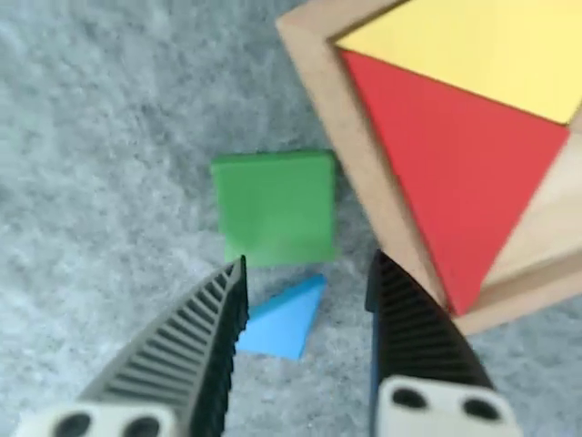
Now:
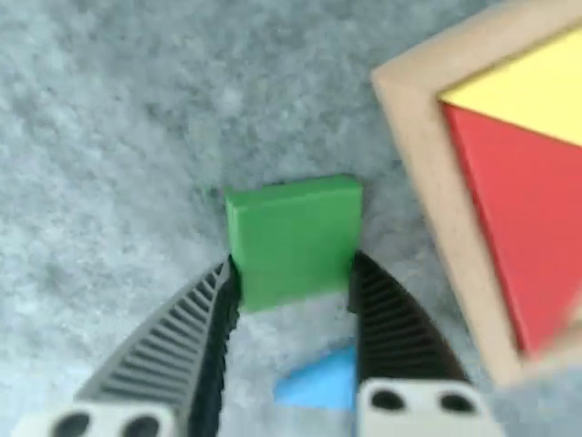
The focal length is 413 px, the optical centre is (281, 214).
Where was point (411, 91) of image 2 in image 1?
[309, 34]
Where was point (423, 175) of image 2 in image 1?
[327, 115]
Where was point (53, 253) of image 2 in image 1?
out of view
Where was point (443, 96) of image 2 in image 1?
[336, 39]
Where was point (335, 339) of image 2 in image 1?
[266, 289]
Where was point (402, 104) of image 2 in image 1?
[302, 46]
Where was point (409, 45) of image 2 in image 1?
out of view
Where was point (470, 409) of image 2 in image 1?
on the gripper
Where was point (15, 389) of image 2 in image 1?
out of view
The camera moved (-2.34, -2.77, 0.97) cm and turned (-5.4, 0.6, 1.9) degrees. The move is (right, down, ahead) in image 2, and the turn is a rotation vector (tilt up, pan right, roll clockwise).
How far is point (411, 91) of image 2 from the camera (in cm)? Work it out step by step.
Same point in image 1: (309, 34)
Lens distortion: small
Corrected for the turn = (309, 34) rotated by (5.4, -0.6, -1.9) degrees = (299, -15)
Disparity in x = 299 - 411 = -112 px
Pixels from centre = 299 - 281 = 18 px
Depth = (focal length · move right - pixels from centre · move ahead) / disparity = (413 · (-2.34) - 18 · 0.97) / (-112) = (-966.42 - 17.46) / (-112) = -983.88 / (-112) = 8.8 cm
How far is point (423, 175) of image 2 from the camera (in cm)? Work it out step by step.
Same point in image 1: (327, 115)
Lens distortion: small
Corrected for the turn = (327, 115) rotated by (5.4, -0.6, -1.9) degrees = (320, 71)
Disparity in y = 71 - 175 = -104 px
Pixels from centre = 71 - 214 = -143 px
Depth = (focal length · move down - pixels from centre · move ahead) / disparity = (413 · (-2.77) - (-143) · 0.97) / (-104) = (-1144.01 - (-138.71)) / (-104) = -1005.3 / (-104) = 9.7 cm
